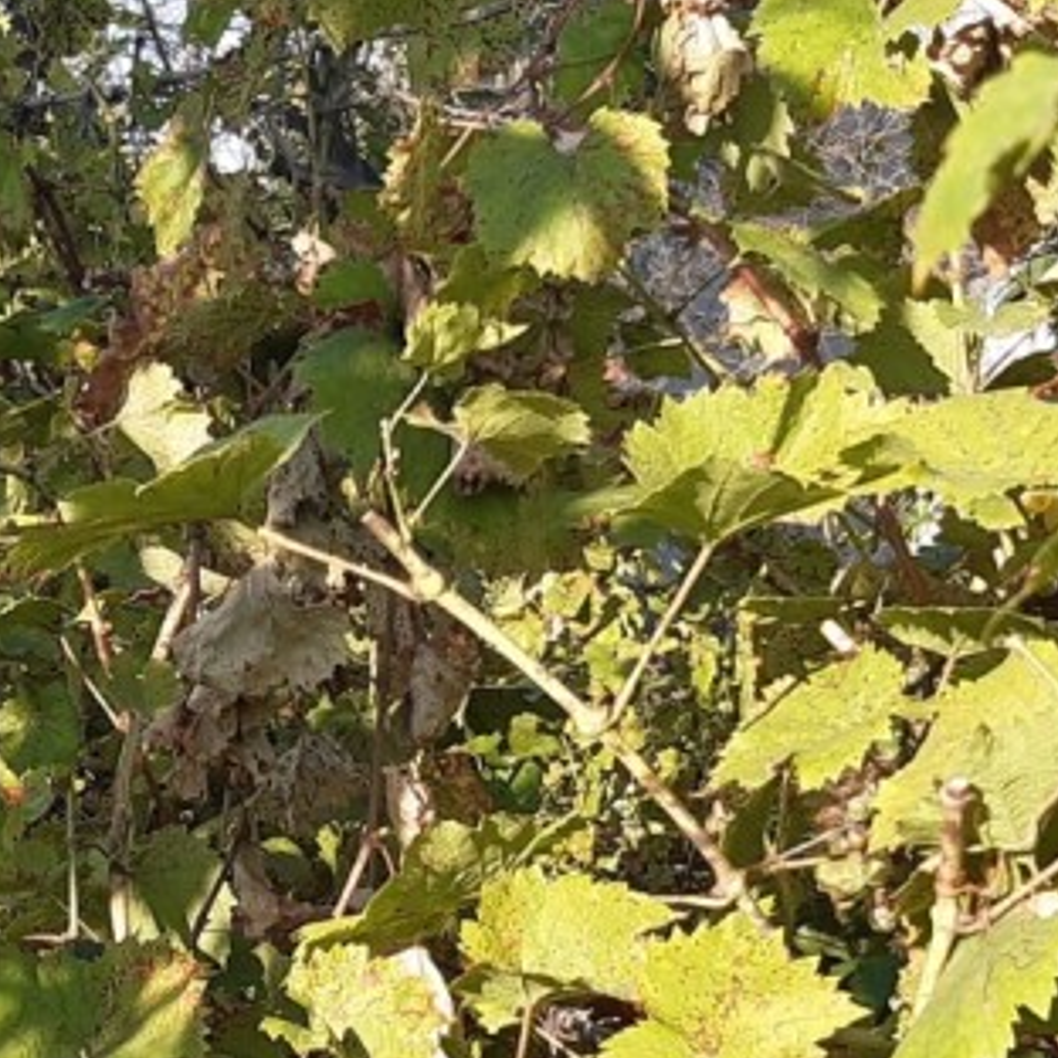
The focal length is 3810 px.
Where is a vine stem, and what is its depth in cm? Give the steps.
Location: (564, 700)
Opposite edges: (367, 517), (744, 879)
Apparent size = sqrt((744 - 367)^2 + (879 - 517)^2) = 523 px
True size: about 26.6 cm
Distance = focal length * true size / apparent size = 3810 * 26.6 / 523 = 193.8 cm
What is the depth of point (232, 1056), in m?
2.18
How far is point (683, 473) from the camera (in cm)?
190.5
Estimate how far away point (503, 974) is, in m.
1.95
